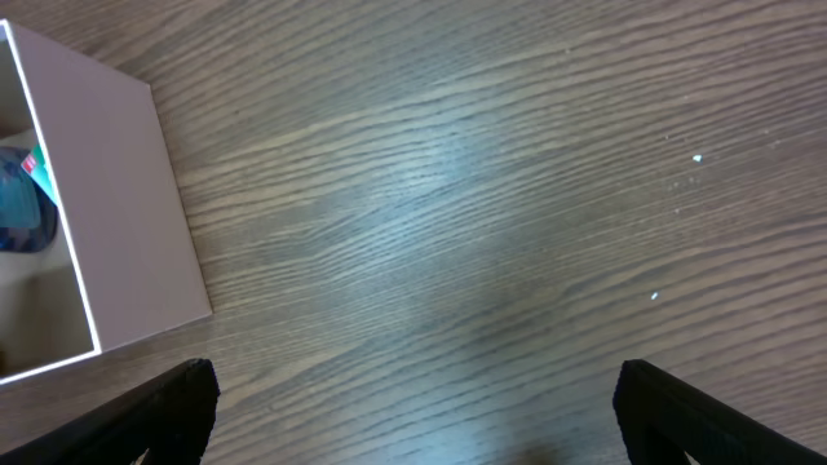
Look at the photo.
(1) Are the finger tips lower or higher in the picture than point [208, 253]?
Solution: lower
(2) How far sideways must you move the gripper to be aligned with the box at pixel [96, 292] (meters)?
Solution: left: 0.168 m
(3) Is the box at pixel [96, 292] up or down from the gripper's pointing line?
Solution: down
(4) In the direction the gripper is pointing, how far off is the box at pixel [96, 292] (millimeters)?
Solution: approx. 115 mm
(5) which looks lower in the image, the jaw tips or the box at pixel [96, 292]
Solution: the jaw tips
